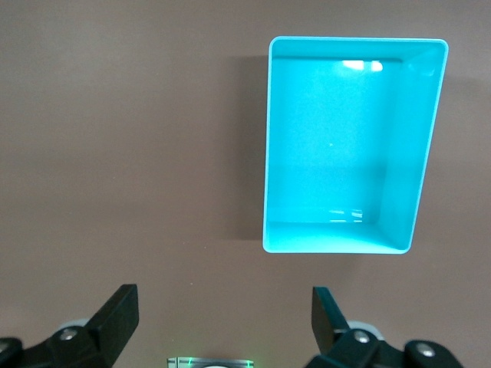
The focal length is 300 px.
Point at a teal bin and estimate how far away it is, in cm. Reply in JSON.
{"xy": [354, 101], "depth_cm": 51.5}
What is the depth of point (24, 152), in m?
0.539
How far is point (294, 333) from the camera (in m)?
0.655
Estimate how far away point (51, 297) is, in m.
0.628
